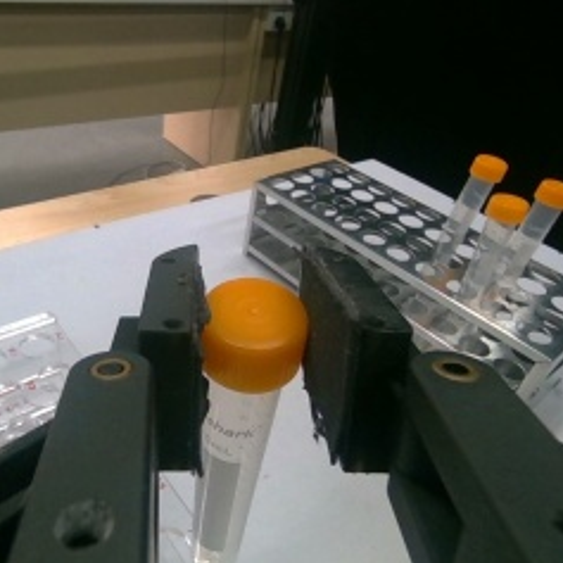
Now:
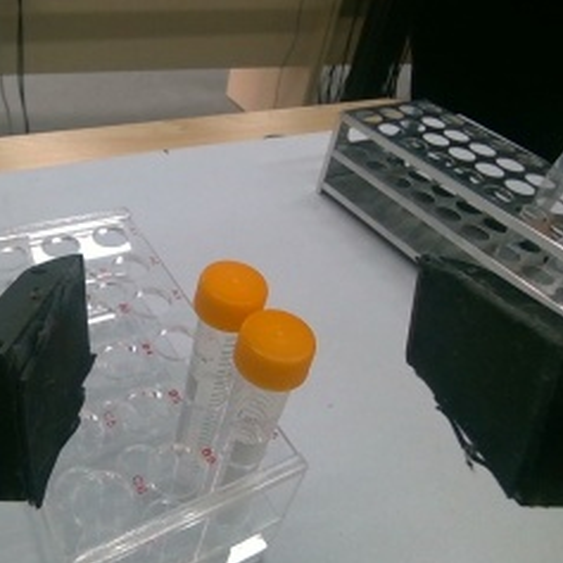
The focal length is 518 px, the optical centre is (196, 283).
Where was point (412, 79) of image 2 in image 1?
[334, 113]
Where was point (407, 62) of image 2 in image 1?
[328, 96]
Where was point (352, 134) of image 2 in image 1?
[268, 200]
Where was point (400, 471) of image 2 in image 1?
[333, 534]
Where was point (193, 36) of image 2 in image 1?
[124, 87]
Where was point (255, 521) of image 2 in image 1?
out of view
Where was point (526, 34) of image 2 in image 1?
[429, 70]
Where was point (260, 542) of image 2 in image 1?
out of view
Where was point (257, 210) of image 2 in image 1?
hidden
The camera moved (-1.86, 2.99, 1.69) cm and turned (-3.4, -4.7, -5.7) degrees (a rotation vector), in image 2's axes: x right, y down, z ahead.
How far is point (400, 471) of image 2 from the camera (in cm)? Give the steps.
In image 1: (333, 534)
Lens distortion: small
Without the rotation = (333, 534) rotated by (3.4, 4.7, 5.7) degrees = (351, 517)
Parallax in x = 351 - 400 = -49 px
Pixels from centre = 351 - 196 = 155 px
Depth = (focal length * move right - pixels from centre * move ahead) / parallax = (518 * (-1.86) - 155 * 1.69) / (-49) = (-963.48 - 261.95) / (-49) = -1225.43 / (-49) = 25.0 cm
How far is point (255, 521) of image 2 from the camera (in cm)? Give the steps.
In image 1: out of view, so can't triangulate
Estimated depth ≈ 17.8 cm
